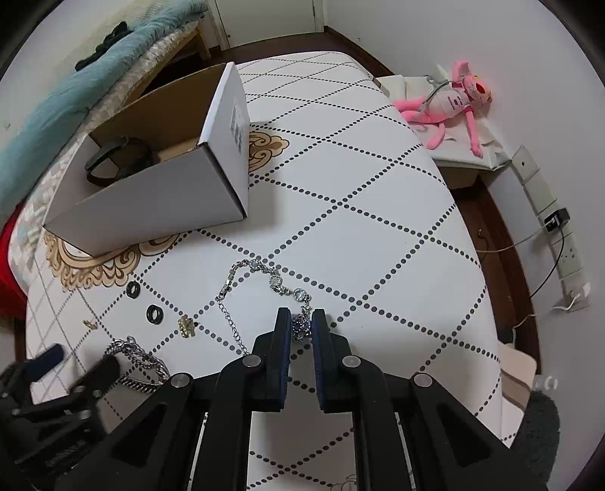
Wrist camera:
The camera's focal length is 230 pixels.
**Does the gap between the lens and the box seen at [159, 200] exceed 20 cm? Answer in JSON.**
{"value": false}

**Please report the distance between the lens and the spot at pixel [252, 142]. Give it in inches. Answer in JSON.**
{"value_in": 7.2}

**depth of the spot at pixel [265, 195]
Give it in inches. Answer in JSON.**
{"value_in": 6.3}

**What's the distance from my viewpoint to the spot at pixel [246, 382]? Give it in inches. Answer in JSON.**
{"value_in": 2.7}

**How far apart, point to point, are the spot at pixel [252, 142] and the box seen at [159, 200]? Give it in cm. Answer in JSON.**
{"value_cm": 10.3}

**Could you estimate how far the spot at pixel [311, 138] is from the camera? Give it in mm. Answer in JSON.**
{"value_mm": 178}

